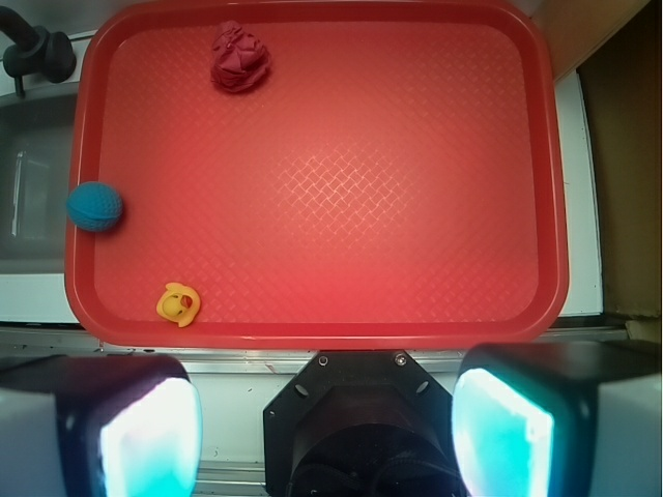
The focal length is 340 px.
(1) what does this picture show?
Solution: it's a view from above of a red tray with a blue ball, a small yellow duck-like toy and a crumpled dark red thing on it, with gripper parts along the bottom edge.
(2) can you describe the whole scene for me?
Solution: a large red tray with a textured surface takes up most of the view, with a crumpled dark red item near the top, a blue textured ball on the left edge and a little yellow duck-like toy near the lower left. to the left there's part of a grey sink with a dark tap. along the bottom are black gripper parts, with bright bluish-white glowing areas on both sides.
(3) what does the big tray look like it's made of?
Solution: it looks like it's made of plastic.
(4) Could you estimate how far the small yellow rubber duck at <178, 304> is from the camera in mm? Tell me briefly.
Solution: Around 263 millimetres.
